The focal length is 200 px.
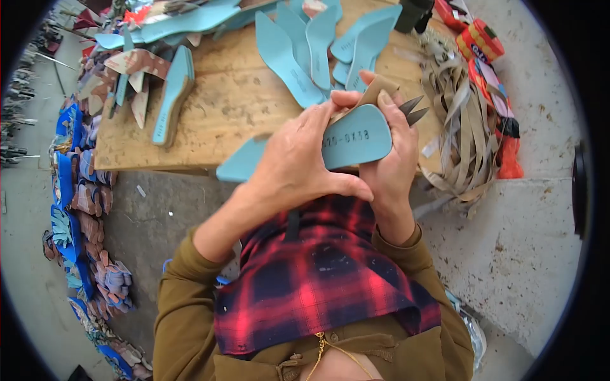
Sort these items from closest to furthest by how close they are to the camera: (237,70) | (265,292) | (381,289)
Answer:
1. (381,289)
2. (265,292)
3. (237,70)

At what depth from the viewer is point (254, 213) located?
196 millimetres

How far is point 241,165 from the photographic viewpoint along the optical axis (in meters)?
0.284

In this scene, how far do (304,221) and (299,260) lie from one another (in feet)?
0.688

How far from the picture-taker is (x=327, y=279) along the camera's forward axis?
19.0cm

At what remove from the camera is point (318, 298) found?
17.2 cm

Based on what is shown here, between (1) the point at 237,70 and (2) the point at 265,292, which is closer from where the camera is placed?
(2) the point at 265,292

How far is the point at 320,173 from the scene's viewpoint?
0.192 metres

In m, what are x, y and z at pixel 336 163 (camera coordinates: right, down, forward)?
(0.053, -0.030, 0.213)

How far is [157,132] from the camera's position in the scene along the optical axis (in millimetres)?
377

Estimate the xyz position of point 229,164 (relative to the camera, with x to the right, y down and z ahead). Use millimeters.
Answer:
(-91, -40, 289)

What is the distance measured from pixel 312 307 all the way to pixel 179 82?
19.90 inches

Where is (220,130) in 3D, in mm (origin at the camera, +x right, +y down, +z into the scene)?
(-153, -133, 401)

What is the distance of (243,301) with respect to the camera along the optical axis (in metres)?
0.190

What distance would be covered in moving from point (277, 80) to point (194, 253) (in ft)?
1.273

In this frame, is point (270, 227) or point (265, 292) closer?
point (265, 292)

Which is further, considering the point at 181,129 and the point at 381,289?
the point at 181,129

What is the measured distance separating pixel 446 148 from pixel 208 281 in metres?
0.562

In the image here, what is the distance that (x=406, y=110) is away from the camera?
0.516ft

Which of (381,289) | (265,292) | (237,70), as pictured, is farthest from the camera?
(237,70)

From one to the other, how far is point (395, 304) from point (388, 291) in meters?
0.017

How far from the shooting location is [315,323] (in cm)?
15.2

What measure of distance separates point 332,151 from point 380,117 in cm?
6.8
